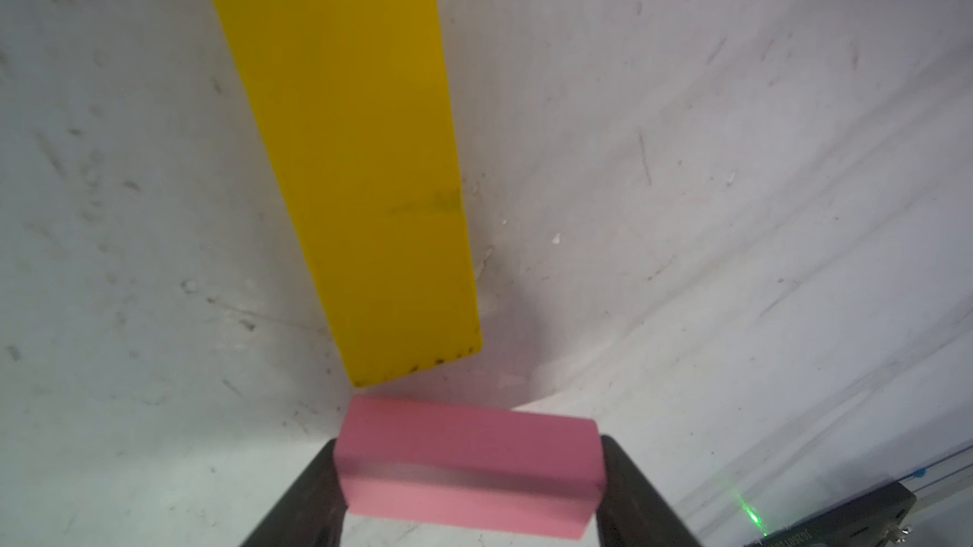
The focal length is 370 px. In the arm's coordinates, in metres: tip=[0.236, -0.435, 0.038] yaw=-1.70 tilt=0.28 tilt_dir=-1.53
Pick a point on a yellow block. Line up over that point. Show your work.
Yellow block: pixel (352, 152)
Going straight down, the gripper lands at: (472, 458)
Error right in the image ≈ -0.020 m
Error up in the image ≈ 0.074 m
Image right, in the arm's axes = (cos(yaw), sin(yaw)) = (cos(-1.70), sin(-1.70)) = (-0.129, -0.992)
Image up, in the arm's axes = (-sin(yaw), cos(yaw)) = (0.992, -0.129)
Move = error right × image right + error up × image up = -0.020 × (-0.129, -0.992) + 0.074 × (0.992, -0.129) = (0.076, 0.010) m
Goal = tip + move = (0.236, -0.435) + (0.076, 0.010) = (0.312, -0.425) m
Length of the move = √(0.076² + 0.010²) = 0.077 m
Lined up before moving (within 0.02 m)? 0.077 ≥ 0.02, so no
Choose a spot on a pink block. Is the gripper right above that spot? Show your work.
Pink block: pixel (467, 466)
Going straight down, the gripper lands at: (472, 458)
Error right in the image ≈ -0.004 m
Error up in the image ≈ 0.011 m (measured in the arm's xy plane; from this camera angle, the point appears below the landing spot)
Image right, in the arm's axes = (cos(yaw), sin(yaw)) = (cos(-1.70), sin(-1.70)) = (-0.129, -0.992)
Image up, in the arm's axes = (-sin(yaw), cos(yaw)) = (0.992, -0.129)
Move = error right × image right + error up × image up = -0.004 × (-0.129, -0.992) + 0.011 × (0.992, -0.129) = (0.011, 0.003) m
Goal = tip + move = (0.236, -0.435) + (0.011, 0.003) = (0.247, -0.432) m
Length of the move = √(0.011² + 0.003²) = 0.011 m
Lined up (within 0.02 m)? 0.011 < 0.02, so yes
